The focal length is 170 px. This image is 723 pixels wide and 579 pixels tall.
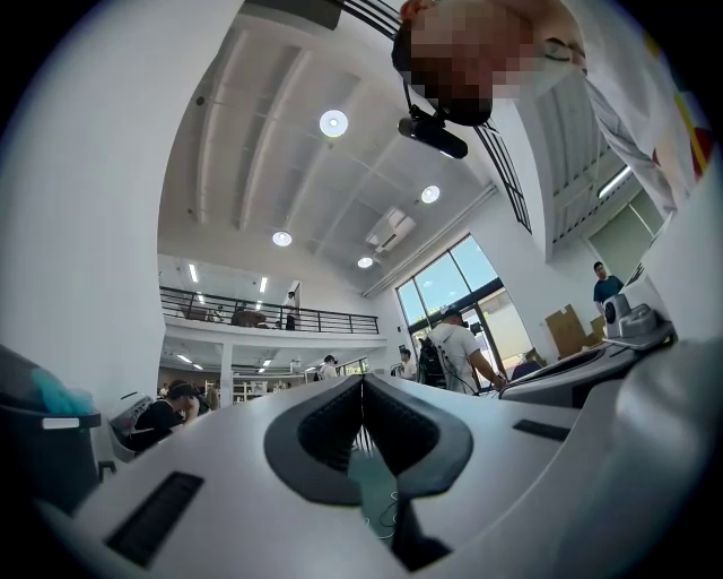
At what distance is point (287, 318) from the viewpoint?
517.9 centimetres

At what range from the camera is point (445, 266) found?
5386 mm

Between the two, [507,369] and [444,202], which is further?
[444,202]

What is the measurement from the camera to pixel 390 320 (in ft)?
21.407

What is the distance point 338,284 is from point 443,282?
12.720 feet

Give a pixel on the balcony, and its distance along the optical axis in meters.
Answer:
(272, 321), 4.875 meters

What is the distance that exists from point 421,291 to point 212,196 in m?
7.700

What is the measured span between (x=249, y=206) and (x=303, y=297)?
3.528m

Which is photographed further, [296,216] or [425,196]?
[296,216]

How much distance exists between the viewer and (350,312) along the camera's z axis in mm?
6594

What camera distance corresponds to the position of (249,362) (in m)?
5.145

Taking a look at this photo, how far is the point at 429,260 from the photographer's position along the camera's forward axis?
5.682 meters

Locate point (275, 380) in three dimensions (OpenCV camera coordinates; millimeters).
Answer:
(-2326, 2405, 4104)

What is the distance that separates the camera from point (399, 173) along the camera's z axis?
4342 mm

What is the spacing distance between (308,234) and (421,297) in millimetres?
4626

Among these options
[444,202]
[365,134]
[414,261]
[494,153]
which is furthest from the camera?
[414,261]

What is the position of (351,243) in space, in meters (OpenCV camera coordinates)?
(-0.329, -1.852, 6.383)

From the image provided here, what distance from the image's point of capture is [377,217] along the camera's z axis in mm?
5607
